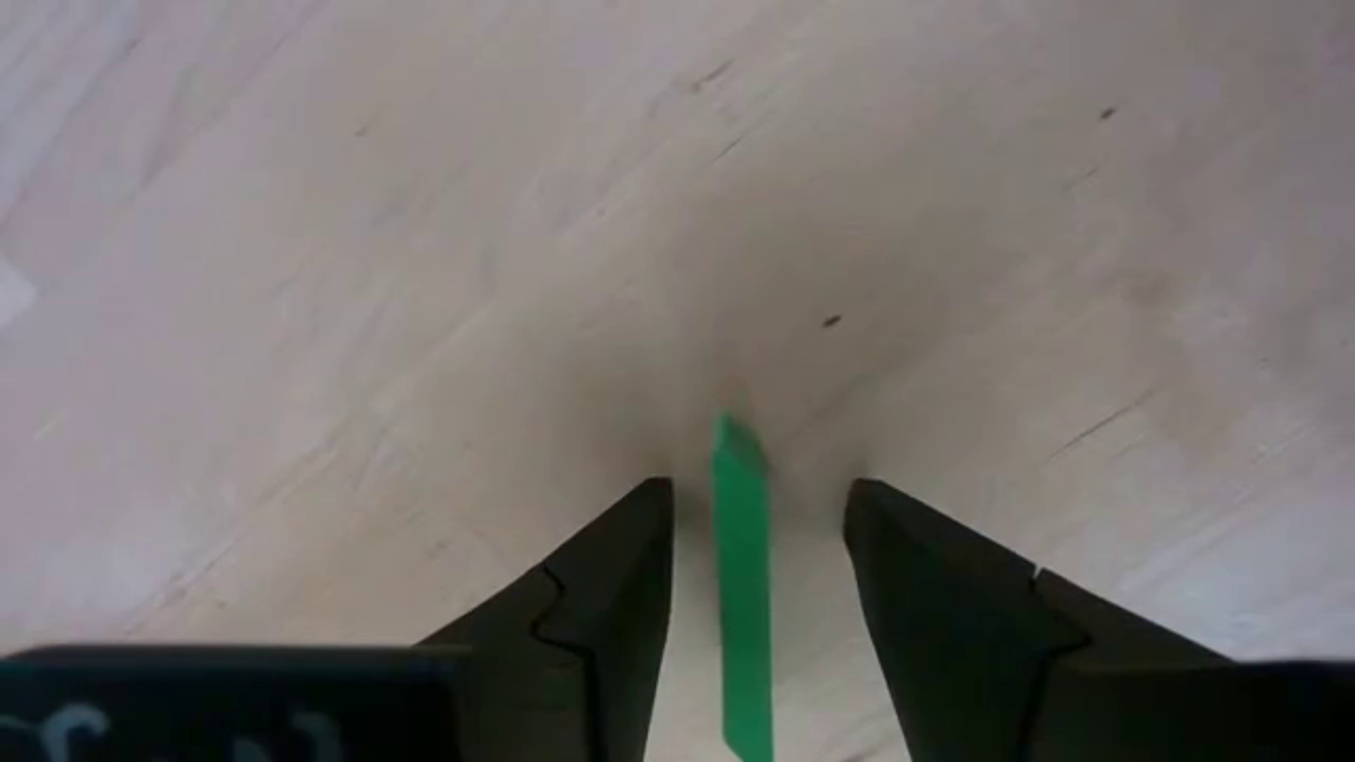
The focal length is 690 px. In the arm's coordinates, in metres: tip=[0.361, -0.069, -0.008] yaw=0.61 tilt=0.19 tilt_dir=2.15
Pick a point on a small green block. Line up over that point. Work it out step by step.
Small green block: at (742, 597)
Spot straight below the gripper: (747, 508)
Error right in the image ≈ -0.001 m
Error up in the image ≈ -0.014 m
Image right, in the arm's axes = (cos(yaw), sin(yaw)) = (cos(0.61), sin(0.61)) = (0.820, 0.573)
Image up, in the arm's axes = (-sin(yaw), cos(yaw)) = (-0.573, 0.820)
Move = error right × image right + error up × image up = -0.001 × (0.820, 0.573) + (-0.014) × (-0.573, 0.820) = (0.007, -0.012) m
New position = tip + move = (0.361, -0.069) + (0.007, -0.012) = (0.368, -0.081) m
Length of the move = √(0.007² + (-0.012)²) = 0.014 m
Lined up to begin with (within 0.02 m)? 0.014 < 0.02, so yes
